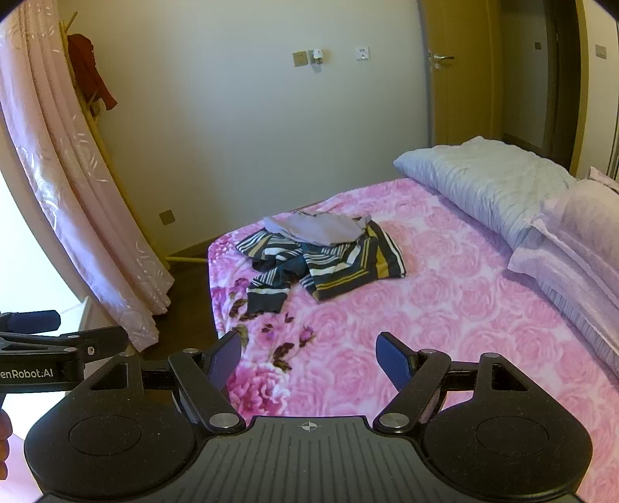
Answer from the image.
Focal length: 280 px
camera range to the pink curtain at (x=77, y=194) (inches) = 33.9
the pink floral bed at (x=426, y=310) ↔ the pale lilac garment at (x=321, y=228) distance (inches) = 13.8
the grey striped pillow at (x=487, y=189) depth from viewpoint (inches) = 28.6
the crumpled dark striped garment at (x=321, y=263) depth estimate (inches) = 27.5
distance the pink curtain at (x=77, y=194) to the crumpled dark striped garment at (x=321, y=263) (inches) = 38.7
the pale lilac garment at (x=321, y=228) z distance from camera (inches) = 30.9
